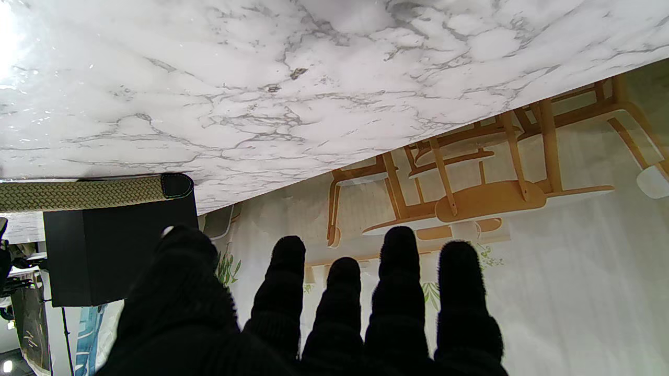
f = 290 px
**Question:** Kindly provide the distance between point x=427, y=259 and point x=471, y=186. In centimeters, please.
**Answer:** Straight line: 16.0 cm.

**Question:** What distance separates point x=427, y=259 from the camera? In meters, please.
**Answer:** The depth is 0.551 m.

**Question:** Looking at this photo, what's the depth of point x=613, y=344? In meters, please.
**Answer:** Around 0.418 m.

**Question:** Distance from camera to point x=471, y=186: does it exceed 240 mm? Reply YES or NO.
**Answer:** YES

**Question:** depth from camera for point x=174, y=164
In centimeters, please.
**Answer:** 33.7 cm.

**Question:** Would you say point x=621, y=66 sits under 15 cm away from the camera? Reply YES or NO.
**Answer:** NO

